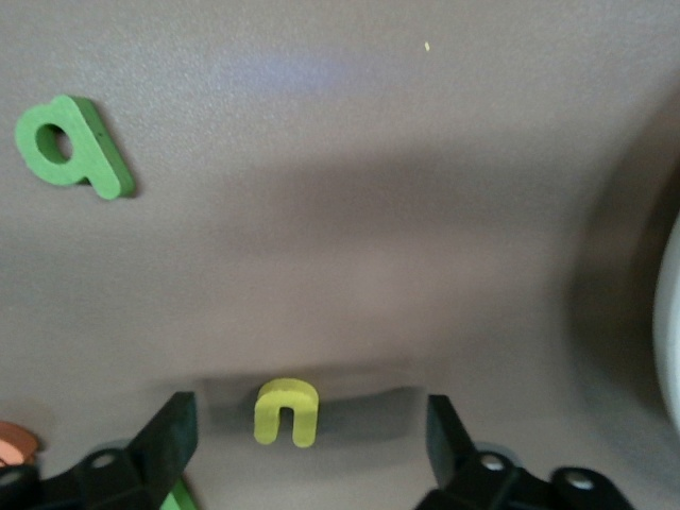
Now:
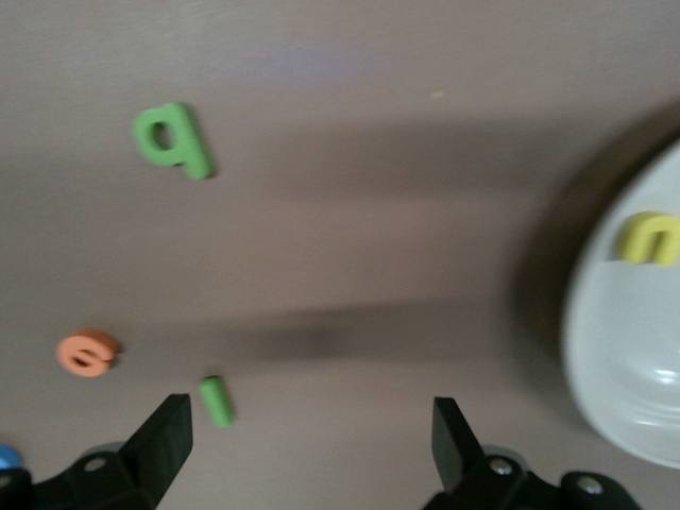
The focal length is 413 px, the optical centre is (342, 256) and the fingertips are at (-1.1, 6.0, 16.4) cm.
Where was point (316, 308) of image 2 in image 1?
[299, 367]
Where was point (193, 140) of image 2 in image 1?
[98, 145]
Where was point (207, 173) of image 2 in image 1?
[124, 191]
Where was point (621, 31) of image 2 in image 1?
out of view
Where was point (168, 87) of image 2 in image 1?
[63, 76]
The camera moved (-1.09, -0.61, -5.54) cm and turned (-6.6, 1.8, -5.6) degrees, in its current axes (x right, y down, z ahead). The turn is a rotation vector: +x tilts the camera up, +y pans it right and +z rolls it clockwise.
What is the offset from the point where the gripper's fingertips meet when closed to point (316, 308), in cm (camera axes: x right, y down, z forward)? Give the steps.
Match in image 1: (299, 367)
Lens distortion: small
With the camera's turn undone = (299, 367) rotated by (6.6, -1.8, 5.6) degrees = (279, 313)
Shift in x = 279 - 316 = -37 px
Pixels from centre = 279 - 342 = -63 px
Depth = (focal length · move right - pixels from centre · move ahead) / shift = (413 · (-1.09) - (-63) · (-5.54)) / (-37) = (-450.17 - 349.02) / (-37) = -799.19 / (-37) = 21.6 cm
Right of the camera = (x - centre x) · depth / focal length = (316 - 342) · 21.6 / 413 = -1.4 cm
Down from the camera = (y - centre y) · depth / focal length = (308 - 256) · 21.6 / 413 = 2.7 cm
From the fingertips = (right, down, depth) - fingertips = (-1.4, 2.7, 21.6) - (-1.1, 6.0, 16.4) = (-0.3, -3.3, 5.2) cm
Between the fingers? no
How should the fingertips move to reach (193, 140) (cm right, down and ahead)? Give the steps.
Match in image 1: (98, 145)
Lens distortion: small
With the camera's turn undone = (98, 145) rotated by (6.6, -1.8, 5.6) degrees = (84, 64)
Shift in x = 84 - 193 = -109 px
Pixels from centre = 84 - 342 = -258 px
Depth = (focal length · move right - pixels from centre · move ahead) / shift = (413 · (-1.09) - (-258) · (-5.54)) / (-109) = (-450.17 - 1429.32) / (-109) = -1879.49 / (-109) = 17.2 cm
Right of the camera = (x - centre x) · depth / focal length = (193 - 342) · 17.2 / 413 = -6.2 cm
Down from the camera = (y - centre y) · depth / focal length = (140 - 256) · 17.2 / 413 = -4.8 cm
From the fingertips = (right, down, depth) - fingertips = (-6.2, -4.8, 17.2) - (-1.1, 6.0, 16.4) = (-5.1, -10.8, 0.8) cm
Between the fingers? no
